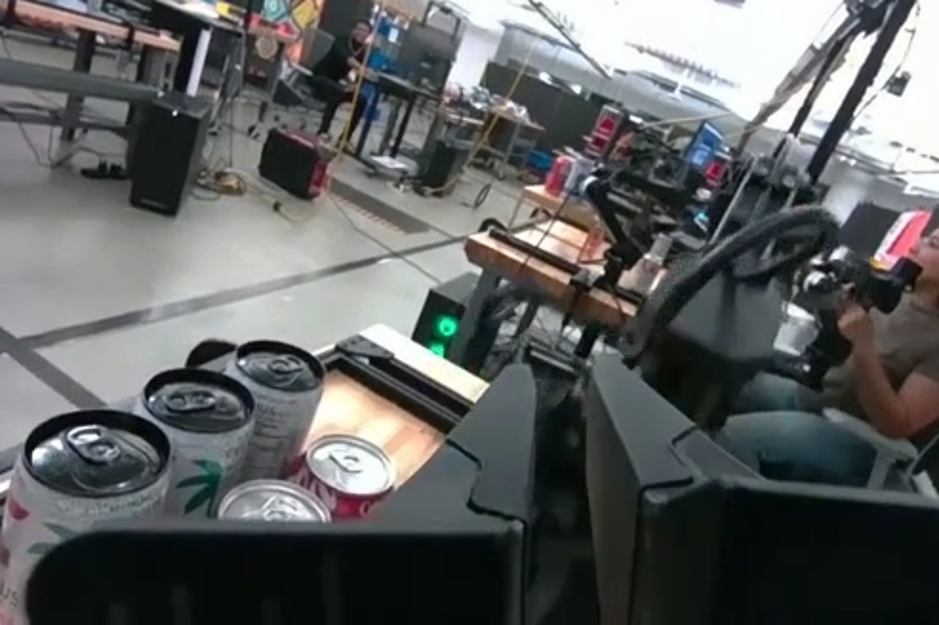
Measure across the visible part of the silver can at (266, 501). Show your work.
True size ~ 4.7 cm
Endpoints: (223, 501), (319, 501)
Apparent size = 319 - 223 = 96 px
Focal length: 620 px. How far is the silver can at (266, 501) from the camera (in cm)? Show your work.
Depth = focal length * true size / apparent size = 620 * 4.7 / 96 = 30.4 cm
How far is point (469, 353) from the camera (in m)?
2.134
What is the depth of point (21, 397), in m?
1.776
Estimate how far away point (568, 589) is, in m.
0.285
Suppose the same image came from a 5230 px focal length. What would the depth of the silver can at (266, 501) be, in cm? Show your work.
Depth = focal length * true size / apparent size = 5230 * 4.7 / 96 = 256.1 cm
